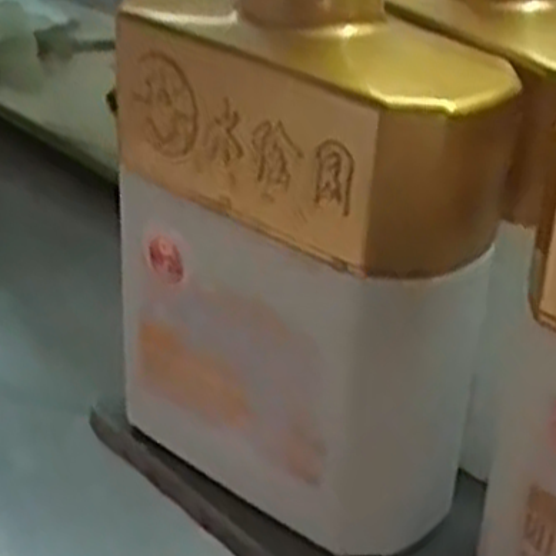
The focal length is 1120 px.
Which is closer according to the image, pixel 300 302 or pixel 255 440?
pixel 300 302

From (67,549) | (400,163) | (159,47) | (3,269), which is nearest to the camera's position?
(400,163)

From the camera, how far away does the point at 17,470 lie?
55.1 centimetres

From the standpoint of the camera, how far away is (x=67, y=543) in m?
0.502

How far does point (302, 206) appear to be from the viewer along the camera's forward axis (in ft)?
0.908

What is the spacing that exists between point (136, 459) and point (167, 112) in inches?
4.76

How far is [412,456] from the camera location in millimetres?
302

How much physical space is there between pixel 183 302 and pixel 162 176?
0.131 ft

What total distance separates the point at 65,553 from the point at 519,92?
319 mm

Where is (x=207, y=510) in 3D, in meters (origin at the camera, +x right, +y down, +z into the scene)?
(-0.021, 0.071, 0.338)

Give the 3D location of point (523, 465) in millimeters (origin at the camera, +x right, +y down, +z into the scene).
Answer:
(62, 47, 278)

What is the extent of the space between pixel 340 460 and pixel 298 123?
0.093 m

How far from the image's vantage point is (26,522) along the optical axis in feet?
1.708

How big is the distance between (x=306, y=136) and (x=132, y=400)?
5.17 inches

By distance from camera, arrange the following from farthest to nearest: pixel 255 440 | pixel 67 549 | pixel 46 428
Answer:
pixel 46 428, pixel 67 549, pixel 255 440

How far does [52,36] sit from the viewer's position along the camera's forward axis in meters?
0.877

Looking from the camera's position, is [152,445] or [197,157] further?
[152,445]

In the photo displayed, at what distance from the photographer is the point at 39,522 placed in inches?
20.48

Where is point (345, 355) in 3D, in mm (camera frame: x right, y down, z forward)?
(17, 20, 283)

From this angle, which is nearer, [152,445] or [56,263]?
[152,445]

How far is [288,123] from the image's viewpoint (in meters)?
0.269

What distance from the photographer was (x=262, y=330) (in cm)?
30.9

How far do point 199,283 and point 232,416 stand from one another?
0.041 m
